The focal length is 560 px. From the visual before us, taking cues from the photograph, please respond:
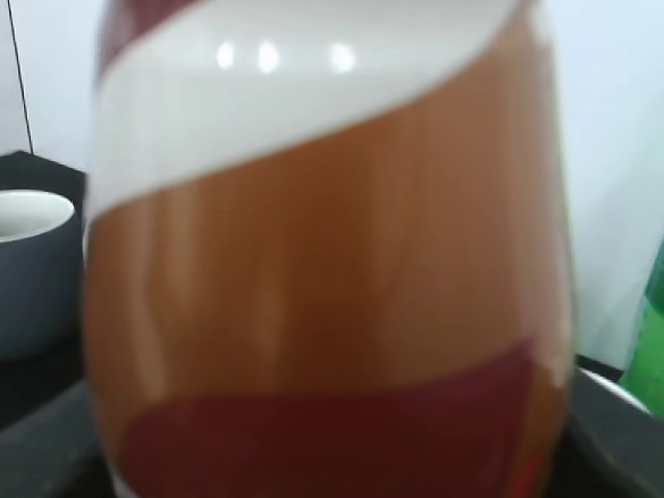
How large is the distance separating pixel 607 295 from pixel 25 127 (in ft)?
1.939

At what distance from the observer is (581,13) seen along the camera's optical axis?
31.6 centimetres

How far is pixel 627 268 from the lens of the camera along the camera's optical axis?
342 mm

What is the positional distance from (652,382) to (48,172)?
0.521 m

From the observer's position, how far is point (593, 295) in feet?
1.174

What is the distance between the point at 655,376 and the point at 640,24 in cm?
18.7

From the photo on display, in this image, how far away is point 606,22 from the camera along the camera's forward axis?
0.310 m

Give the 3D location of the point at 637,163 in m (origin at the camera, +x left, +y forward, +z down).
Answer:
(-0.178, 0.323, -0.050)

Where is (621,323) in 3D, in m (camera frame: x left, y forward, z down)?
(-0.179, 0.346, 0.046)

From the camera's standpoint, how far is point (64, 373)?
300 millimetres

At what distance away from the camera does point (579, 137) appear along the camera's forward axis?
0.340m

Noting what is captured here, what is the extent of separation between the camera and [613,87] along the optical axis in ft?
1.045

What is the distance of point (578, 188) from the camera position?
0.350m

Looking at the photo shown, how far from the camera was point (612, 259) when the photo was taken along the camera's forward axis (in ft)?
1.138

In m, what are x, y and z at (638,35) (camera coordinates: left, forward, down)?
(-0.169, 0.302, -0.118)
